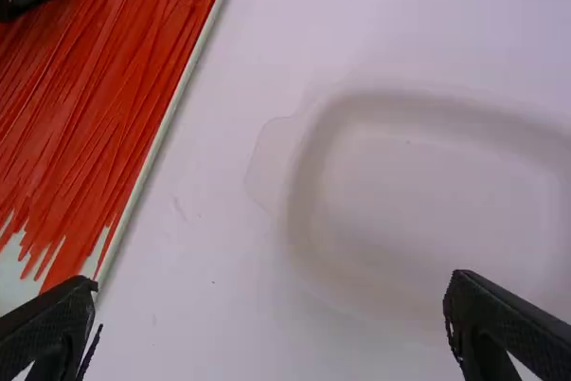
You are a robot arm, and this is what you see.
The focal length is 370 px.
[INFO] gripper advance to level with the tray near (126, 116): 0.209m
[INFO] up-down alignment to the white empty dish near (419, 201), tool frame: down by 0.063m
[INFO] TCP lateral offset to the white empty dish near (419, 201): right by 0.101m
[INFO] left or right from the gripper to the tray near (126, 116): left
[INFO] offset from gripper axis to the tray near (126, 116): left by 0.115m; down by 0.026m
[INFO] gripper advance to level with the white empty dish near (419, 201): 0.143m
